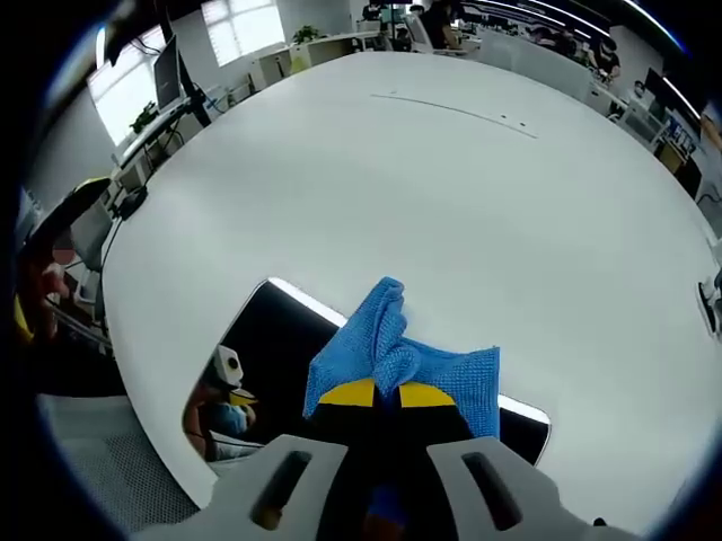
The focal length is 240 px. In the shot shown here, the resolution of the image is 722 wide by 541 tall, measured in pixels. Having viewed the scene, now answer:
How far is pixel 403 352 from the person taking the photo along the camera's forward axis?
0.102 meters

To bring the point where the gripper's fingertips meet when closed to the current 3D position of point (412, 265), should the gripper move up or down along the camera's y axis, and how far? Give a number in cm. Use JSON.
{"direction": "up", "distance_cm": 6.0}

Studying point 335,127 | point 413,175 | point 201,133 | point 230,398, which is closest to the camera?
point 230,398

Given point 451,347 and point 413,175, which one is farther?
point 413,175

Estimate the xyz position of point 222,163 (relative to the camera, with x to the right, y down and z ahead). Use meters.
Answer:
(-0.236, -0.171, 0.290)

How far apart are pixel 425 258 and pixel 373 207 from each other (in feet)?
0.215

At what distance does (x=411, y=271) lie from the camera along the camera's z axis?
6.47 inches

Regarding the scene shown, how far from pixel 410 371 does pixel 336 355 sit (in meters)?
0.044

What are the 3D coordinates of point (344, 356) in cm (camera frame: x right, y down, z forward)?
(-1.5, 4.5, 12.1)

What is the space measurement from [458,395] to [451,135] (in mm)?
288

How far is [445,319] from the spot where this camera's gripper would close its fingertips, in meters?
0.046

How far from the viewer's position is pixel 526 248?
0.164 m

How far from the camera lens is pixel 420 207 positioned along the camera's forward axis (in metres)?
0.193

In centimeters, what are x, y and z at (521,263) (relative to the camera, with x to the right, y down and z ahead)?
(11.6, -0.7, 15.8)

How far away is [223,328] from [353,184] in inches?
6.81

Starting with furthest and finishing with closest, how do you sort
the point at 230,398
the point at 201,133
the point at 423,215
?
the point at 201,133, the point at 423,215, the point at 230,398

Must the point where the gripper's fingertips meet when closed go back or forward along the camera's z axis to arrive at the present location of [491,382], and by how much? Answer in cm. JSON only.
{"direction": "back", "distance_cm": 3.6}

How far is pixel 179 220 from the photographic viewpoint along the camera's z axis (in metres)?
0.237

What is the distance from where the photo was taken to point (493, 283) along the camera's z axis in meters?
0.153

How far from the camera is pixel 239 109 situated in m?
0.461

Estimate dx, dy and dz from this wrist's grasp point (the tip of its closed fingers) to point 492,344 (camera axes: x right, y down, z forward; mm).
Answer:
(65, -10, 5)

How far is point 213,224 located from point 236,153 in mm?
164

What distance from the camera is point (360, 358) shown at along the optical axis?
11.6 cm

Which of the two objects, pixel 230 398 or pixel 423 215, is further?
pixel 423 215

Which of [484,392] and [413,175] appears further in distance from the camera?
[413,175]

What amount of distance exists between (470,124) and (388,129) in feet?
0.403

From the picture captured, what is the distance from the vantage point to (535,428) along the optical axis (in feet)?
0.315
